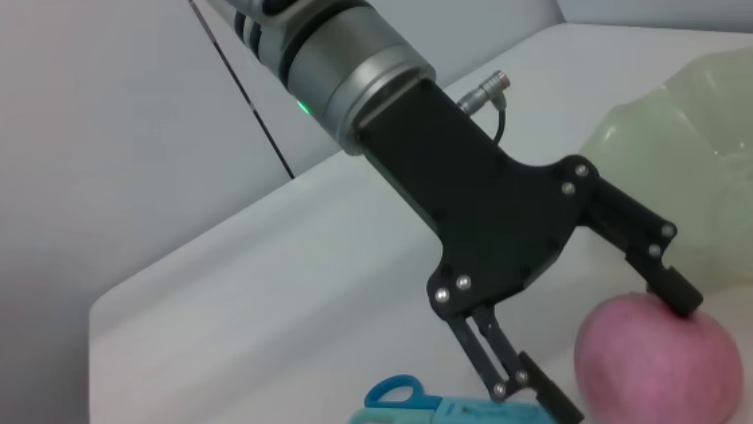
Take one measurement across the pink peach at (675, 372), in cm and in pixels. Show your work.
Actual span ≈ 6.7 cm
Opposite edges: (574, 372), (742, 372)
Span in the image = 742 − 574 = 168 px
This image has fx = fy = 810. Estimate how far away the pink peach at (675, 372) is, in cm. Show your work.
Depth = focal length × actual span / span in the image = 810 × 6.7 / 168 = 32.3 cm
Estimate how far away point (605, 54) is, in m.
0.783
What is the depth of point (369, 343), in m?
0.513
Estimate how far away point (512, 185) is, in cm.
32.8
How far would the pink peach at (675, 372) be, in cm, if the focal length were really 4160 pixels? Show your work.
Depth = focal length × actual span / span in the image = 4160 × 6.7 / 168 = 165.9 cm
